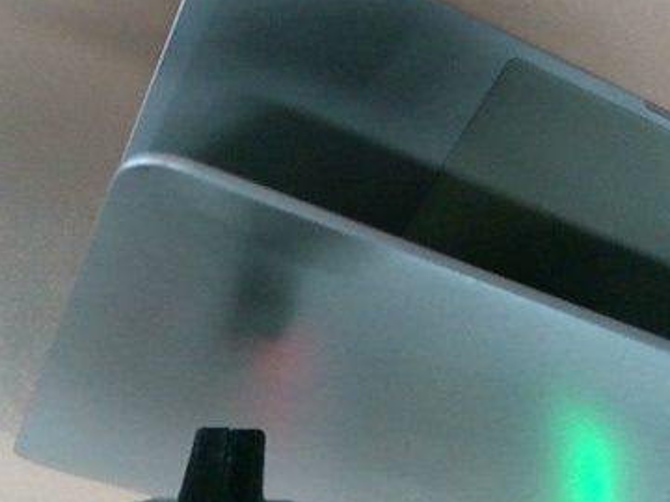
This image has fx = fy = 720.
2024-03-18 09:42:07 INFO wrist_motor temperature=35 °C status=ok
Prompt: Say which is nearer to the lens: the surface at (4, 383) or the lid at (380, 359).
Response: the lid at (380, 359)

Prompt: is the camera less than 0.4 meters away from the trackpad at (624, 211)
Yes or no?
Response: yes

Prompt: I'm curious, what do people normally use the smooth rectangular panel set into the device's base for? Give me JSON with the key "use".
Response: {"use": "moving the pointer and clicking with the fingers"}

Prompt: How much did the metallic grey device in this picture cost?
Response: The photo doesn't show what it cost, so I can't tell.

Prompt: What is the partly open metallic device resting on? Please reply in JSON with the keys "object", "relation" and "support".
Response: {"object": "laptop", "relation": "on", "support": "tan surface"}

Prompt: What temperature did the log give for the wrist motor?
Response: The log gave the wrist motor's temperature as 35 °C.

